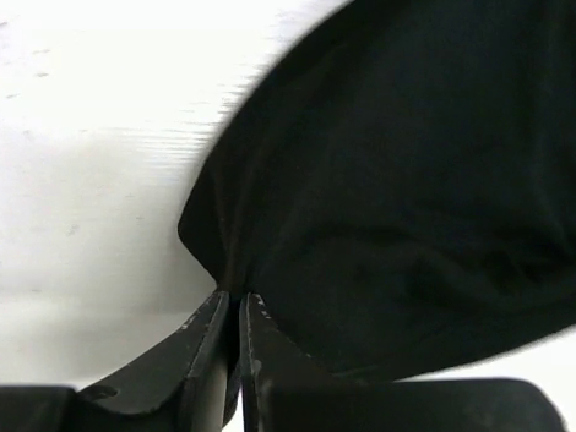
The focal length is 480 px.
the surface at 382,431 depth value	31 mm.
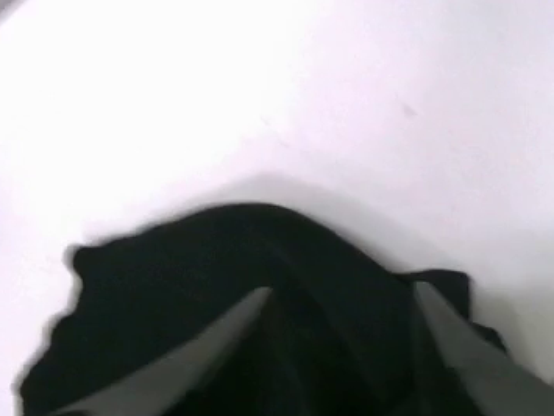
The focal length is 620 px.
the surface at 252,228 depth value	268 mm.
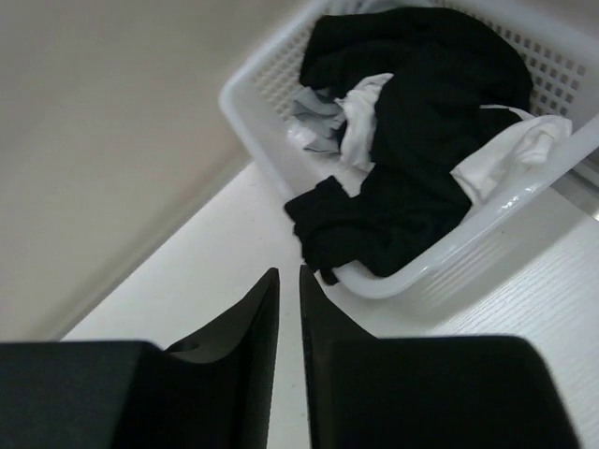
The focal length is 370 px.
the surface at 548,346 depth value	302 mm.
